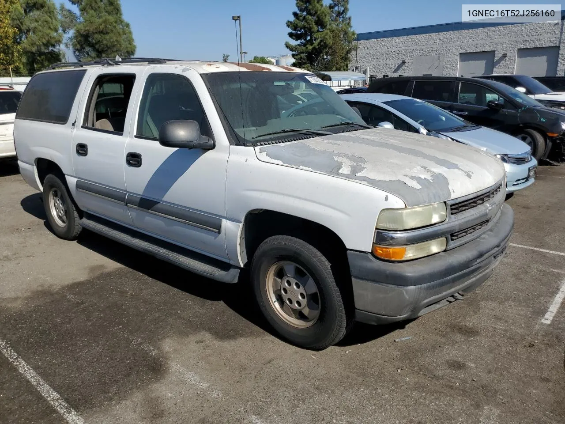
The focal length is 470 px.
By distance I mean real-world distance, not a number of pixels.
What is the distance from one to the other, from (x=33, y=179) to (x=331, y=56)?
40.7 meters

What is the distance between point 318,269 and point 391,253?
1.60ft

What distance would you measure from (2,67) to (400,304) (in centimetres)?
3393

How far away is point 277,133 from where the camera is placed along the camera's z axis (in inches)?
143

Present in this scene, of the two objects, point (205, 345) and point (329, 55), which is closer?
point (205, 345)

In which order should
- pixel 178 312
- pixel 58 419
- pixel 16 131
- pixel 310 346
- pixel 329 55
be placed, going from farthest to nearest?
pixel 329 55 → pixel 16 131 → pixel 178 312 → pixel 310 346 → pixel 58 419

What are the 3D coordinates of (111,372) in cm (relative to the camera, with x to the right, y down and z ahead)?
(-114, 107, 313)

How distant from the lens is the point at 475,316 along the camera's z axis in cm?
383

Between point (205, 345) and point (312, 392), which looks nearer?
point (312, 392)

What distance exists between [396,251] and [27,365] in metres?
2.59

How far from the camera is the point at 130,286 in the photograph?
14.7 ft

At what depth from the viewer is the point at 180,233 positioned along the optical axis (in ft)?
12.8

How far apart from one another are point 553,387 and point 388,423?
1.14 m

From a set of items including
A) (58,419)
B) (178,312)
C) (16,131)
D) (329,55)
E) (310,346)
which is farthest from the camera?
(329,55)

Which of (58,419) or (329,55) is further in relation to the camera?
(329,55)

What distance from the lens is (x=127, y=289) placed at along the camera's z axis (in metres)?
4.43

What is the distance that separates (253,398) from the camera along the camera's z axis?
288cm

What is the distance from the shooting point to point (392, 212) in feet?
8.95

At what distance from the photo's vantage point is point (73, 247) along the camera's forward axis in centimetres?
557

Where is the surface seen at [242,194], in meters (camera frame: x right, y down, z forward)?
(-0.28, -0.12, 3.33)

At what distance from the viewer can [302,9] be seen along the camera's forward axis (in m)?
40.6

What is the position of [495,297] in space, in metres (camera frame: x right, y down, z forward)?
(1.87, 0.75, 4.15)

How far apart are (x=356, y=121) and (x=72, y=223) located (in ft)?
11.2
